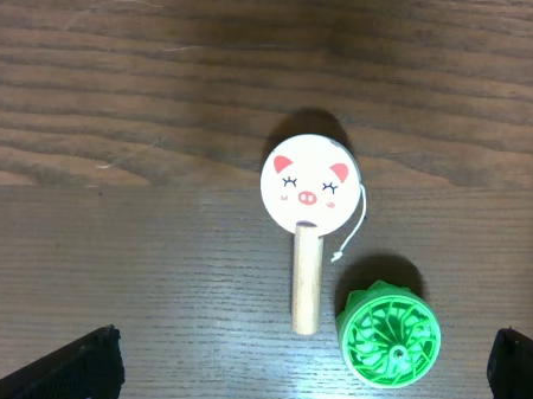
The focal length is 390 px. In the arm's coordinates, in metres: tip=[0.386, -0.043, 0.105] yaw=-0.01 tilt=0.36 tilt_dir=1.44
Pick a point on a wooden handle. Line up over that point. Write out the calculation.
Wooden handle: at (309, 242)
Spot straight below the gripper: (288, 254)
Gap right in the picture: about 0.010 m
Gap up in the picture: about 0.010 m
Picture right, in the arm's axes = (cos(yaw), sin(yaw)) = (cos(-0.01), sin(-0.01)) = (1.000, -0.010)
Picture up, in the arm's axes = (-sin(yaw), cos(yaw)) = (0.010, 1.000)
Move = gap right * picture right + gap up * picture up = 0.010 * (1.000, -0.010) + 0.010 * (0.010, 1.000) = (0.010, 0.010) m
Goal = tip + move = (0.386, -0.043) + (0.010, 0.010) = (0.396, -0.033) m
Distance to move = sqrt(0.010^2 + 0.010^2) = 0.014 m
Lined up before the move (within 0.02 m)? 0.014 < 0.02, so yes
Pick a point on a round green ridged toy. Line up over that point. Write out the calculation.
Round green ridged toy: at (387, 326)
Spot straight below the gripper: (288, 254)
Gap right in the picture: about 0.049 m
Gap up in the picture: about -0.031 m
Picture right, in the arm's axes = (cos(yaw), sin(yaw)) = (cos(-0.01), sin(-0.01)) = (1.000, -0.010)
Picture up, in the arm's axes = (-sin(yaw), cos(yaw)) = (0.010, 1.000)
Move = gap right * picture right + gap up * picture up = 0.049 * (1.000, -0.010) + (-0.031) * (0.010, 1.000) = (0.049, -0.031) m
Goal = tip + move = (0.386, -0.043) + (0.049, -0.031) = (0.435, -0.074) m
Distance to move = sqrt(0.049^2 + (-0.031)^2) = 0.058 m
Lined up before the move (within 0.02 m)? 0.058 >= 0.02, so no
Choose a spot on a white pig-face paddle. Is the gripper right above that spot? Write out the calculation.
White pig-face paddle: at (312, 188)
Spot straight below the gripper: (288, 254)
Gap right in the picture: about 0.011 m
Gap up in the picture: about 0.037 m
Picture right, in the arm's axes = (cos(yaw), sin(yaw)) = (cos(-0.01), sin(-0.01)) = (1.000, -0.010)
Picture up, in the arm's axes = (-sin(yaw), cos(yaw)) = (0.010, 1.000)
Move = gap right * picture right + gap up * picture up = 0.011 * (1.000, -0.010) + 0.037 * (0.010, 1.000) = (0.011, 0.037) m
Goal = tip + move = (0.386, -0.043) + (0.011, 0.037) = (0.397, -0.006) m
Distance to move = sqrt(0.011^2 + 0.037^2) = 0.039 m
Lined up (within 0.02 m)? 0.039 >= 0.02, so no
